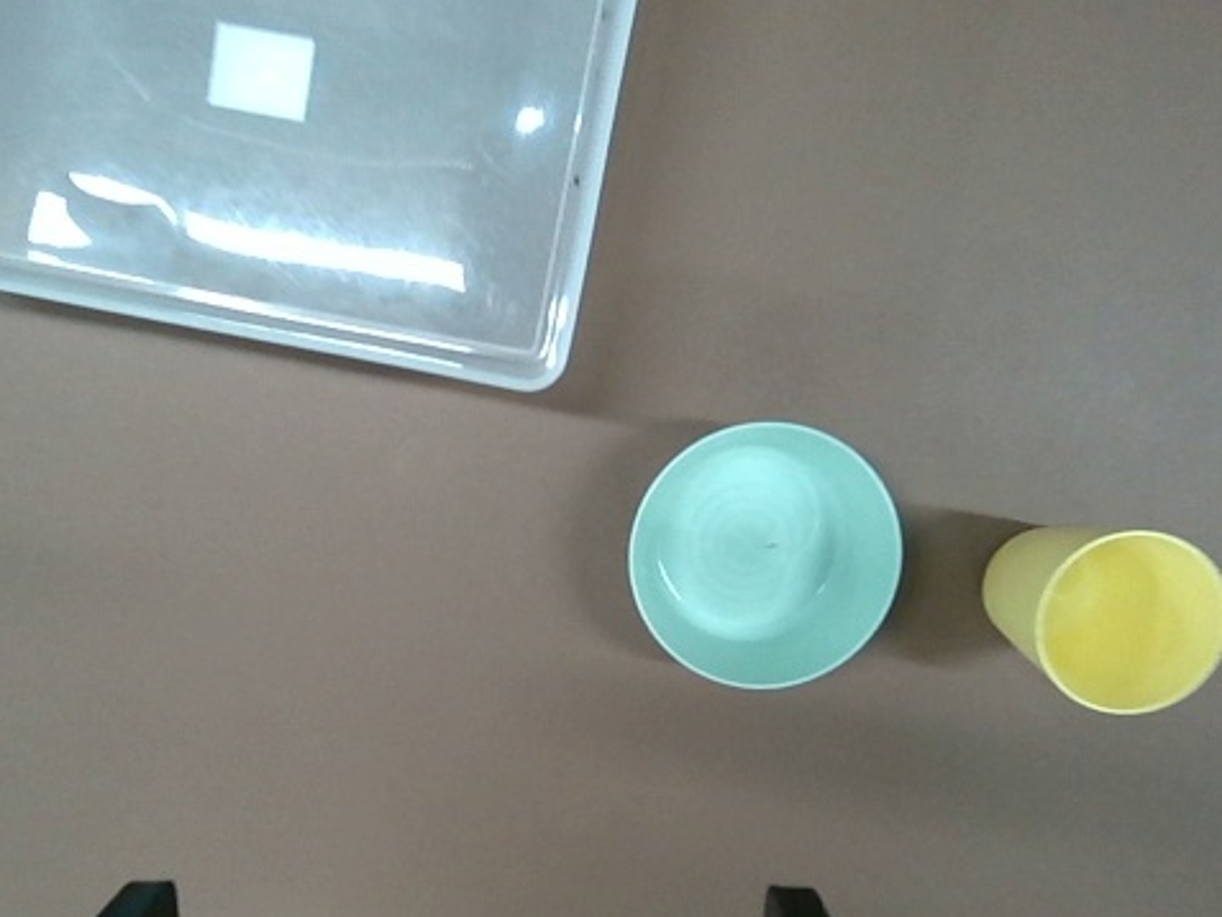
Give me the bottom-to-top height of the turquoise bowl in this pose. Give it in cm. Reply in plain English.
The turquoise bowl rises 3.4cm from the table.
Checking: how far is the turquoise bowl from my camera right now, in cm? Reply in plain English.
Along the camera's viewing axis, the turquoise bowl is 48.1cm out.
